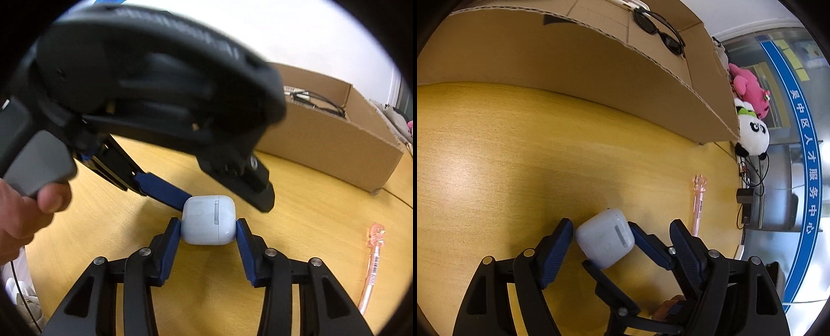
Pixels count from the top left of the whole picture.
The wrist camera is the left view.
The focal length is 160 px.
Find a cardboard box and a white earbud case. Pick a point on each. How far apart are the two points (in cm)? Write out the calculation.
Cardboard box: at (335, 145), depth ≈ 12.8 cm
White earbud case: at (208, 223), depth ≈ 10.9 cm
Difference in the image plane ≈ 15.2 cm
Depth difference = 12.8 − 10.9 = 1.9 cm
Distance = √(difference in the image plane² + depth difference²) = √(15.2² + 1.9²) = 15.3 cm
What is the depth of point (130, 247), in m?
0.129
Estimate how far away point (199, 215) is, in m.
0.113
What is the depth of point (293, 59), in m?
0.626
